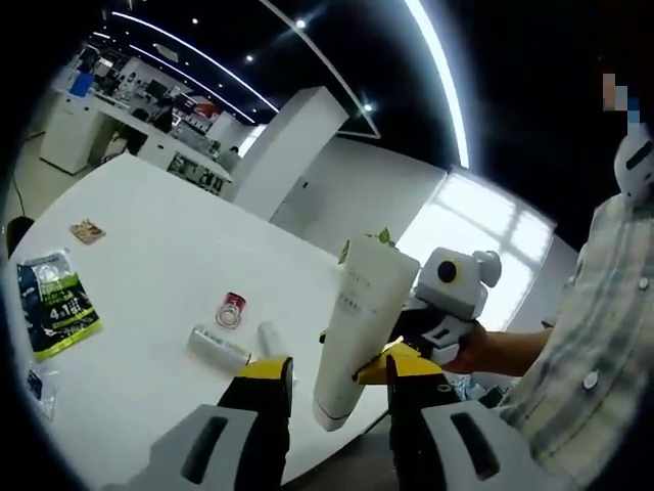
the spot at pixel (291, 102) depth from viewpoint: 253 centimeters
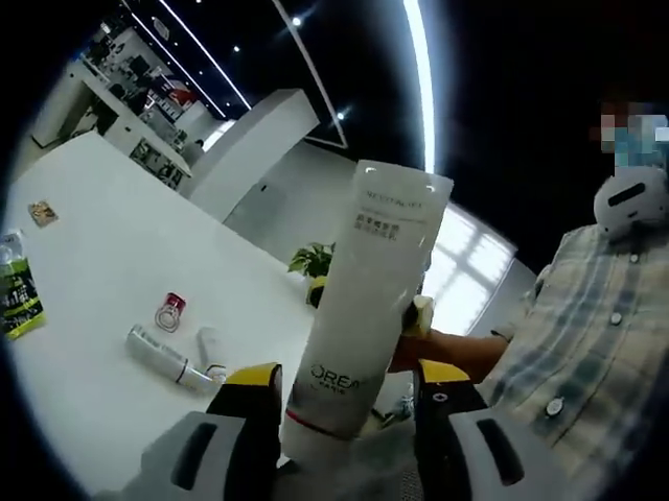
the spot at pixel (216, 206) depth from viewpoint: 253 centimeters
